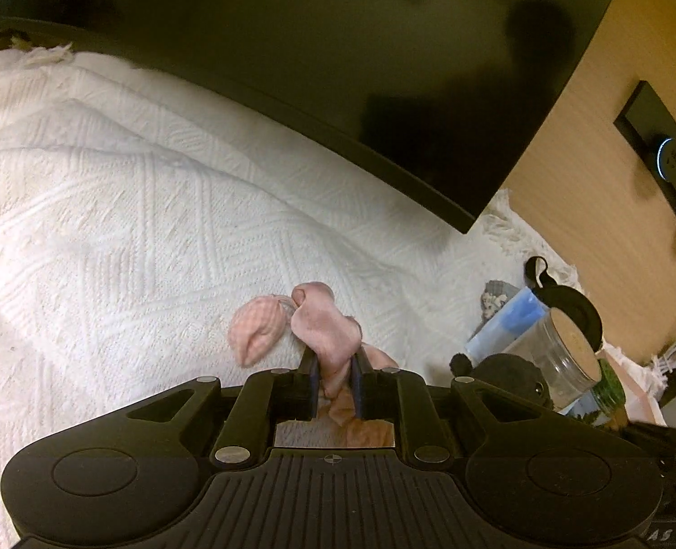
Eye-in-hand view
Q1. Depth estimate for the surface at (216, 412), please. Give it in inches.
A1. 3.2 in

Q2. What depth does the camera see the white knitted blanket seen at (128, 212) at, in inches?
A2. 5.1 in

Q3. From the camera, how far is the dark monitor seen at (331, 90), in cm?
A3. 20.0 cm

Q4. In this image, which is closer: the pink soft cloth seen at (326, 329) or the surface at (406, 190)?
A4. the pink soft cloth seen at (326, 329)

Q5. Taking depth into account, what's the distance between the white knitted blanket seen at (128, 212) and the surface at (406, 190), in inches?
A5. 7.3 in

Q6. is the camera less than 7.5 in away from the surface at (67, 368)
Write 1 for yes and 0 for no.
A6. 1

